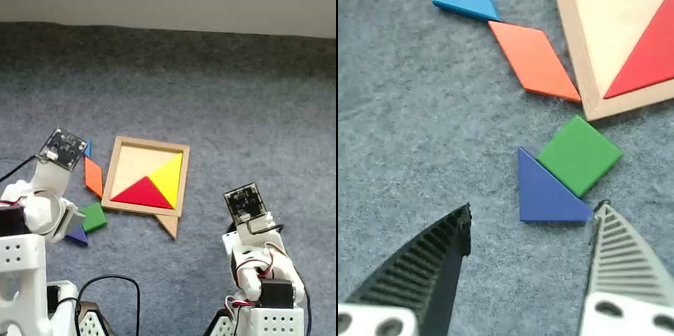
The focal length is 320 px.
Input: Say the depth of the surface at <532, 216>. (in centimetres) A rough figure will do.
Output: It's about 19 centimetres away.
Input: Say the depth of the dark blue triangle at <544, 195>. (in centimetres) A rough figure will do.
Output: It's about 19 centimetres away.
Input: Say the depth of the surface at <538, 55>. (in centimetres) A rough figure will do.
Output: It's about 19 centimetres away.
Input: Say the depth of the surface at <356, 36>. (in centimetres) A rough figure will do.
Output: It's about 22 centimetres away.
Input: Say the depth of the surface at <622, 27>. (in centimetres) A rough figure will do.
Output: It's about 19 centimetres away.
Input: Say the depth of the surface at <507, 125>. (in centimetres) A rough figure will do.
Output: It's about 20 centimetres away.
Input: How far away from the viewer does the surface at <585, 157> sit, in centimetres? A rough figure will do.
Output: About 18 centimetres from the camera.
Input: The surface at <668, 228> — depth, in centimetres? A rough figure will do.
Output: That's 19 centimetres.
